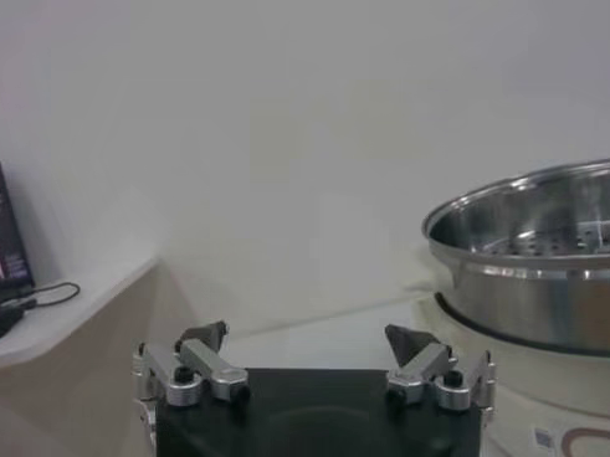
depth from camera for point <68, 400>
It's 88.8 cm away.
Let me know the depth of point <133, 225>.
78.7 cm.
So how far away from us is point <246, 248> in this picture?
It's about 77.8 cm away.
